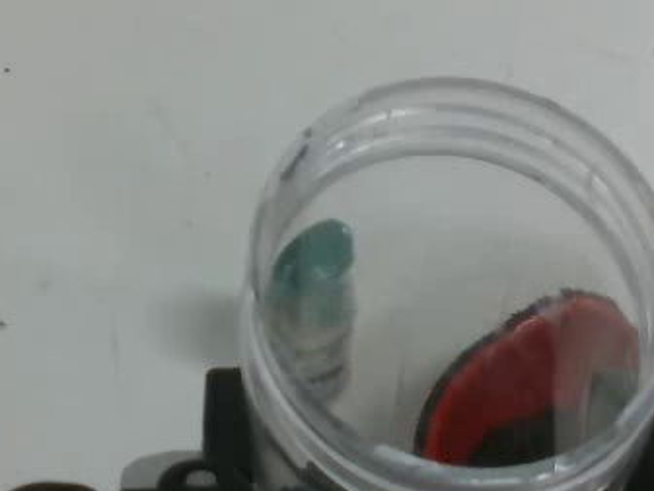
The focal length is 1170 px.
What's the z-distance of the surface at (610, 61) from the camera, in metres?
0.630 m

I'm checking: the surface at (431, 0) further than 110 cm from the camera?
no

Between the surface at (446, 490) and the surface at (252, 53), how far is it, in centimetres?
50.1 cm

